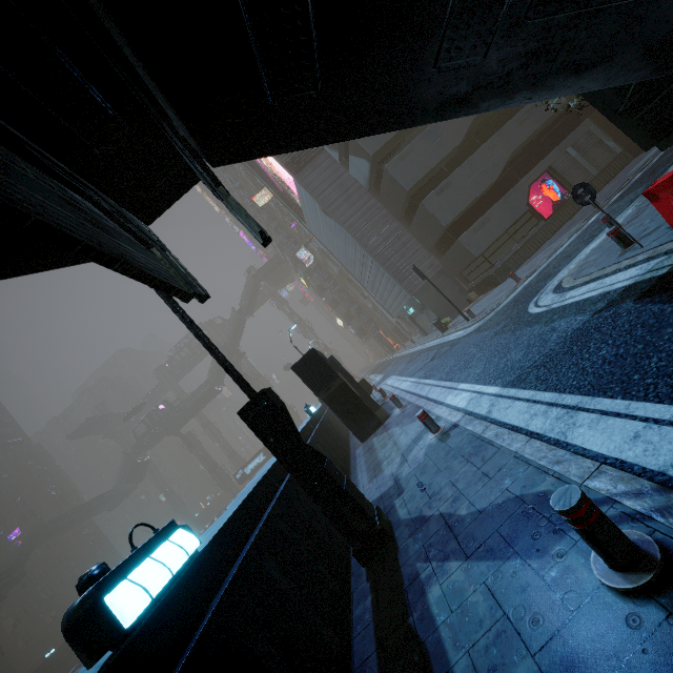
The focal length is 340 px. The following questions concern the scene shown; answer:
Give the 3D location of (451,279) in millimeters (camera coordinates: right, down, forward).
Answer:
(7806, -3885, 22812)

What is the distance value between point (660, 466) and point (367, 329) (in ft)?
157

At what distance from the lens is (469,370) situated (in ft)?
31.2

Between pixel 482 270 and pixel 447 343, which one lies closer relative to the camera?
pixel 447 343

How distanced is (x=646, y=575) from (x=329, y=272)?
165 ft

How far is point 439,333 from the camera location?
2230 cm

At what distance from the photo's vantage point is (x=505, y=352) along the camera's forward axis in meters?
8.34

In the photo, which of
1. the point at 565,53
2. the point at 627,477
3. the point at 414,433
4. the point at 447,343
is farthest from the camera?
the point at 447,343

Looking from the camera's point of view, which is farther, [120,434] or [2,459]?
[120,434]

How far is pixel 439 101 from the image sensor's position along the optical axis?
12.8ft

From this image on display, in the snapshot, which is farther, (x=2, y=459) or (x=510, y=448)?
(x=2, y=459)

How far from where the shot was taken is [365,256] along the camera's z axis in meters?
24.5

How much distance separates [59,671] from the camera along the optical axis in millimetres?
35750

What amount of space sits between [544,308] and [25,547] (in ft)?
204

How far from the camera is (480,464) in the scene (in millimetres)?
4941

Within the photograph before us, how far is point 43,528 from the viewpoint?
45.0 metres

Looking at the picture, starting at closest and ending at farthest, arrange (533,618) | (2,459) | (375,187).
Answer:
(533,618), (375,187), (2,459)

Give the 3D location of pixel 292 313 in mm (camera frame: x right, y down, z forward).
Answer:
(-10067, -5215, 77625)

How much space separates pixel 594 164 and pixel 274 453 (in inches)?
939

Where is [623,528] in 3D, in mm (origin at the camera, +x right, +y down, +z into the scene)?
(2192, 1468, 2574)

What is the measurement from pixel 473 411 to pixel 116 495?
7163cm

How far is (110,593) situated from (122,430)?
89847 mm

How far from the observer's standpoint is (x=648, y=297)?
5.17 m
